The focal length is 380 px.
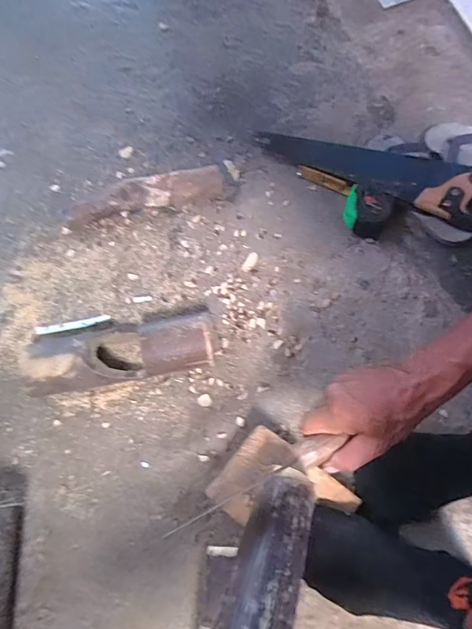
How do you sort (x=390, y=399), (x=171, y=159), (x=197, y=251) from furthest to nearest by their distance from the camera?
(x=171, y=159), (x=197, y=251), (x=390, y=399)

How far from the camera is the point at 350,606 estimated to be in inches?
17.14

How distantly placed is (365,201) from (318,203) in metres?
0.086

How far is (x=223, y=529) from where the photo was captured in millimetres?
504

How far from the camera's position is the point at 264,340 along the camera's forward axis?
597mm

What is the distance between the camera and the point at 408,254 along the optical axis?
0.636 meters

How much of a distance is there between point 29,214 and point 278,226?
451 millimetres

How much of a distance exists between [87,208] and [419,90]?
666 millimetres

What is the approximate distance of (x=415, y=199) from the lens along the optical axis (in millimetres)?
635

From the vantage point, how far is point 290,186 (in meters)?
0.697

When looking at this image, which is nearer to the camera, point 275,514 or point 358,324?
point 275,514

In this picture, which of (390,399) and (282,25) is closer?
(390,399)

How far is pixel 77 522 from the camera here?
0.510m

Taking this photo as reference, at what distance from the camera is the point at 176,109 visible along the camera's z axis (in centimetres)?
77.2

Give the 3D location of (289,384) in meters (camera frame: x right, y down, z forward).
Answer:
(0.080, 0.104, 0.570)

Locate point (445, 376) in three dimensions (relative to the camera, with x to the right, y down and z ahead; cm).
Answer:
(19.3, 5.7, 35.2)

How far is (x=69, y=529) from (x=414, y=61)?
101.0 cm

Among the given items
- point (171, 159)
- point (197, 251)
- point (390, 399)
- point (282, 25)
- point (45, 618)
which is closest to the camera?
point (390, 399)

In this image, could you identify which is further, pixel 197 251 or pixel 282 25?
pixel 282 25

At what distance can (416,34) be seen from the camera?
78.5cm

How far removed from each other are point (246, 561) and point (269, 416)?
217 mm

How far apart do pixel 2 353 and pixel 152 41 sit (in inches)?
28.84

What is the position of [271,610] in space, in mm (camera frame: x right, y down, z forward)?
(30, 248, 320)
